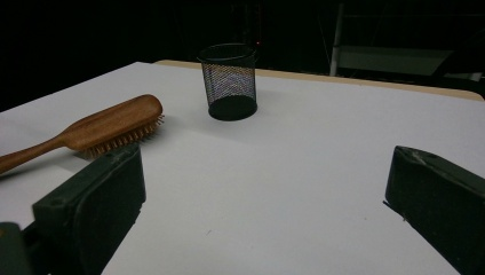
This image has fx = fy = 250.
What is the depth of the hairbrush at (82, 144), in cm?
33.1
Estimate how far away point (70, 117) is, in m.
0.44
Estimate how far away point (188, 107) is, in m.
0.44
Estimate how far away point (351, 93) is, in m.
0.44
